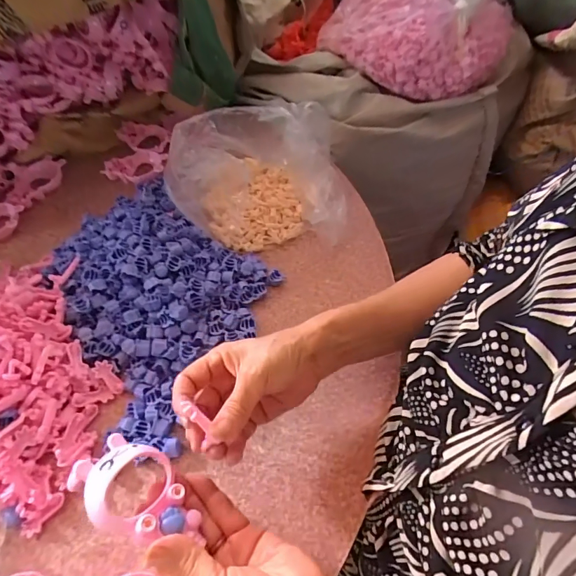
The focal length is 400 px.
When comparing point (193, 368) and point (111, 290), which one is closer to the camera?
point (193, 368)

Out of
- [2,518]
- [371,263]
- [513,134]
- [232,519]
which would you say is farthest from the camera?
[513,134]

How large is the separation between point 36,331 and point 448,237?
0.82m

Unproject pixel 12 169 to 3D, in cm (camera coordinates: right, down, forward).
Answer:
(-43.9, -18.8, 63.8)

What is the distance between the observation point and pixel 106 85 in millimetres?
676

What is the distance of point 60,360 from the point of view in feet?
1.36

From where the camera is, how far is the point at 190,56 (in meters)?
0.57

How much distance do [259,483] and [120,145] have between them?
601mm

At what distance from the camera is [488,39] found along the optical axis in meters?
0.65

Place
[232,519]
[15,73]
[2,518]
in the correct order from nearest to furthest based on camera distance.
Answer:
[232,519]
[2,518]
[15,73]

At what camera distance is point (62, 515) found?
36.5cm

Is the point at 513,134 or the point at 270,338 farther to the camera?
the point at 513,134

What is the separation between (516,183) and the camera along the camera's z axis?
30.17 inches

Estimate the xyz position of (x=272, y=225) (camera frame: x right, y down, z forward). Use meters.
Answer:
(-0.020, -0.084, 0.539)

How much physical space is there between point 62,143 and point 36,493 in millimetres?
550

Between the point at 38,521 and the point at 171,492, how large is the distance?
0.17m

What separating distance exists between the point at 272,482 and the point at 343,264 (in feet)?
0.87

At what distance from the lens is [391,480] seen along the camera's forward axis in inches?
12.08

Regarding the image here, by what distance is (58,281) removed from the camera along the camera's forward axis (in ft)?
1.54

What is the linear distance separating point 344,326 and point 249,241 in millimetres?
225

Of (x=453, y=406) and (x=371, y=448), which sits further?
(x=371, y=448)

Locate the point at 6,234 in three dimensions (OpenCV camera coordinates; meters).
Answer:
(-0.397, -0.076, 0.565)

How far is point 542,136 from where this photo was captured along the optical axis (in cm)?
70.9
